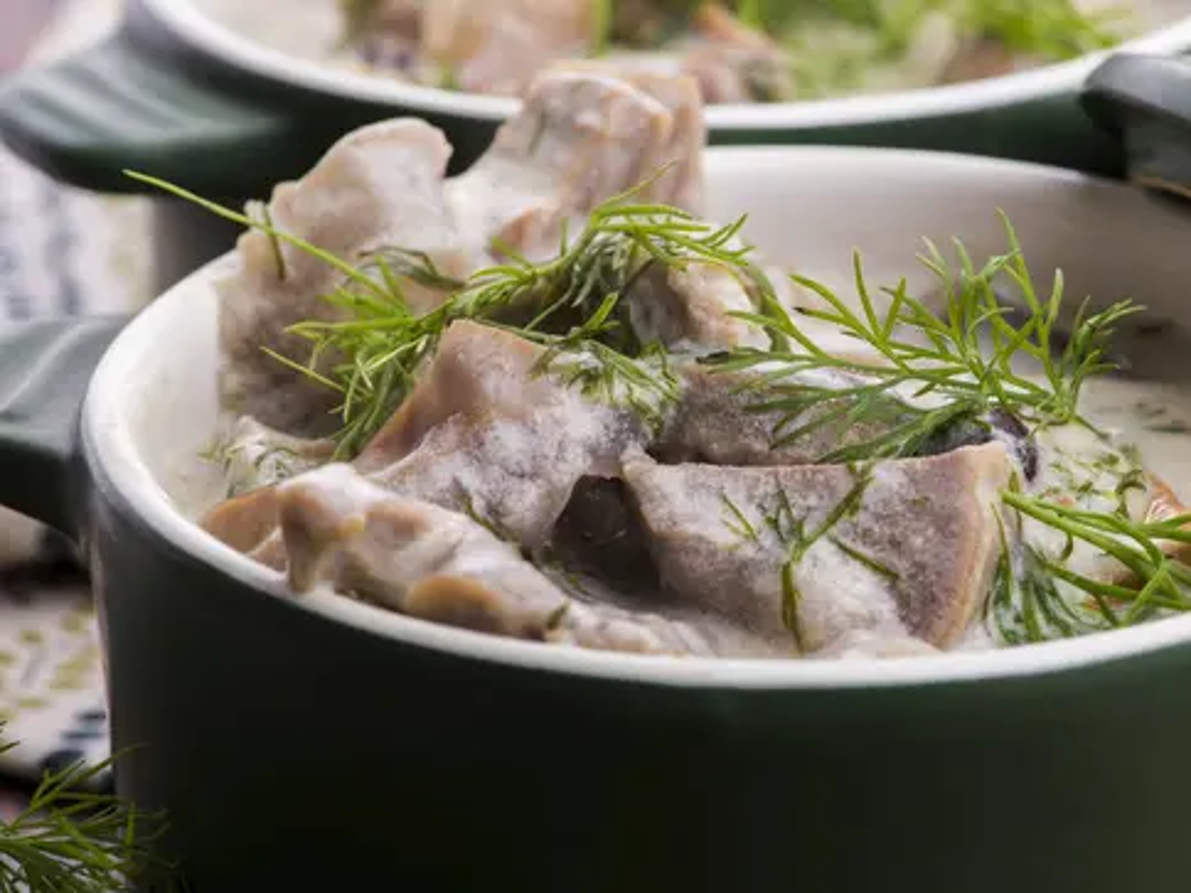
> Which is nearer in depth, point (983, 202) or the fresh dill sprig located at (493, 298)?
The fresh dill sprig located at (493, 298).
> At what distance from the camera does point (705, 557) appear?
~32 cm.
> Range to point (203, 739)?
~33 cm.
